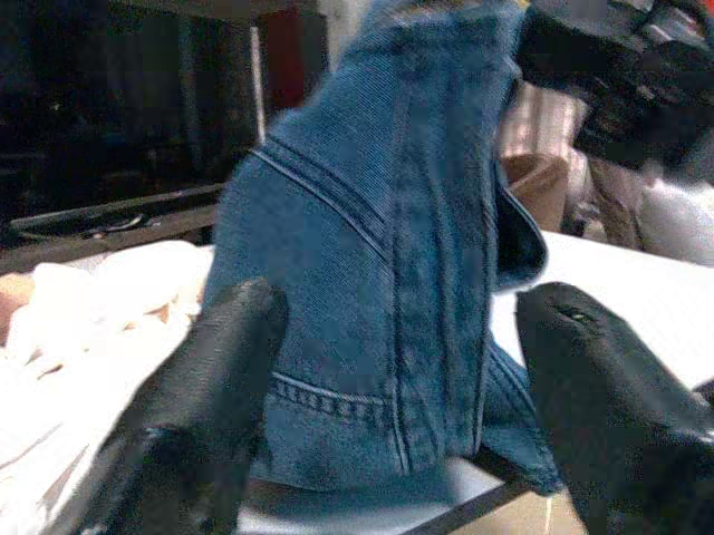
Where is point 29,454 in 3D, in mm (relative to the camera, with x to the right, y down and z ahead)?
(-196, 113, 269)

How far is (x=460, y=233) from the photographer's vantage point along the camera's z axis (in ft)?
0.624

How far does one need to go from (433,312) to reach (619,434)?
0.453ft

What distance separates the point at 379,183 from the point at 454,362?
0.089 m

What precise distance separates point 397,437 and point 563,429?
0.153 m

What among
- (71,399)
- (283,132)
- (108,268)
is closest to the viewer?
(283,132)

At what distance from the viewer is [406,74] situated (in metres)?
0.174

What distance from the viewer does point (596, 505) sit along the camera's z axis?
70 millimetres

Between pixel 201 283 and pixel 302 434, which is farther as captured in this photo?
pixel 201 283

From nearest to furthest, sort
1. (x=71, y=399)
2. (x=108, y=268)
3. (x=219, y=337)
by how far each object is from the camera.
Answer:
1. (x=219, y=337)
2. (x=71, y=399)
3. (x=108, y=268)

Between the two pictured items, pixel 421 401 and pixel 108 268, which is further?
pixel 108 268

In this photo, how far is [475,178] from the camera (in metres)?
0.181

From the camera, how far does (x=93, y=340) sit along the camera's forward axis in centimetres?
35.9

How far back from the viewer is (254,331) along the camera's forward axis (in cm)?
7.9

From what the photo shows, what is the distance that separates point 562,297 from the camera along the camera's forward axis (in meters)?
0.085

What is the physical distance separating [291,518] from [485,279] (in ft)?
0.545

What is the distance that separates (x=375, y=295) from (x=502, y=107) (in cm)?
9.2

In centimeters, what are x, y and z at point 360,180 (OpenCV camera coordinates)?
(0.1, -3.5, 18.9)

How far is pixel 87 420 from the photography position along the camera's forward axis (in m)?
0.296

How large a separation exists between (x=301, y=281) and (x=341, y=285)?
0.060 ft

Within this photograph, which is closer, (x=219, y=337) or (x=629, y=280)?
(x=219, y=337)

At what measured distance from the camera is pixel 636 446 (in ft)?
0.201

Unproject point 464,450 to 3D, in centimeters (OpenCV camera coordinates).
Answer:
(5.4, 9.6, 23.3)
